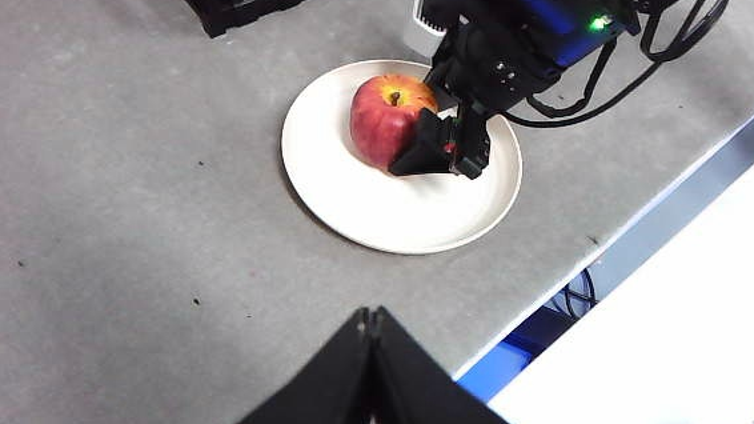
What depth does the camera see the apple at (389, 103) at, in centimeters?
47.4 centimeters
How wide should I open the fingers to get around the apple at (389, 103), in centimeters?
7.4 centimeters
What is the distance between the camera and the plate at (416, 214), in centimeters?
48.4 centimeters
